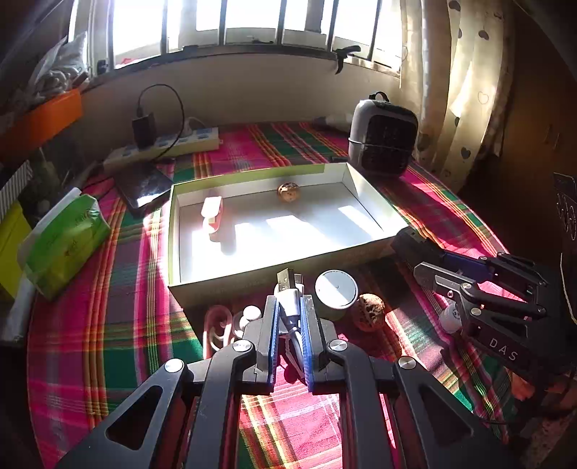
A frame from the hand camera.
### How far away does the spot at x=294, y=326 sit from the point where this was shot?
10.3 cm

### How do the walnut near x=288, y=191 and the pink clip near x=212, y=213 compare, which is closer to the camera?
The pink clip

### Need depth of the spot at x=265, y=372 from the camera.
6.7 cm

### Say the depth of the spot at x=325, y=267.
19.8 cm

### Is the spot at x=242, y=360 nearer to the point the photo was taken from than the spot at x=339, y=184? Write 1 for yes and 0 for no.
1

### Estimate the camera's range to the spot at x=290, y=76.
44.3 cm

